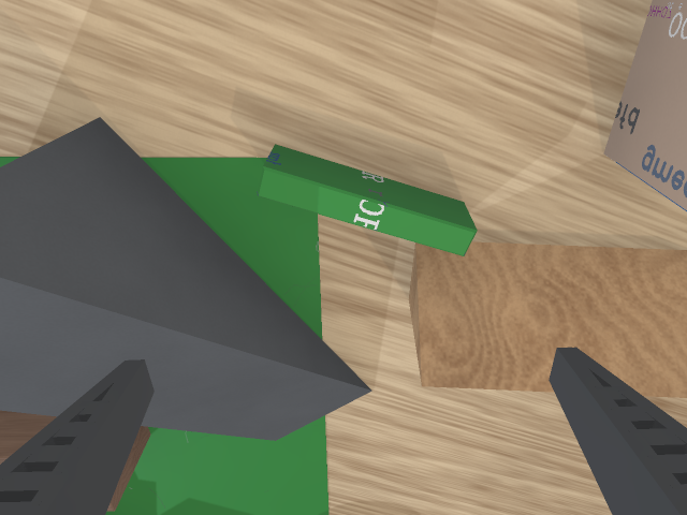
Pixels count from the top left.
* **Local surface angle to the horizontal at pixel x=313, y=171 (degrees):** 90 degrees
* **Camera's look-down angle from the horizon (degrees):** 60 degrees
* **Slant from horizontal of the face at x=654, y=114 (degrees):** 90 degrees
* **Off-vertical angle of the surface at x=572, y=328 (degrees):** 30 degrees
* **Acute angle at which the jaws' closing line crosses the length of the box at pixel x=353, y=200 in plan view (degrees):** 19 degrees
